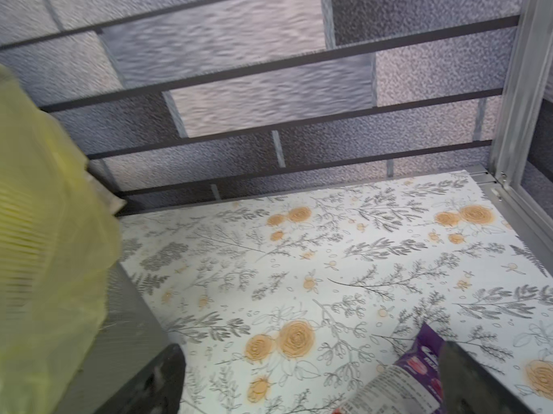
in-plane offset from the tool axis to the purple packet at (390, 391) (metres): right 0.060; down 0.119
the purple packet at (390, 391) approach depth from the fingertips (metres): 0.060
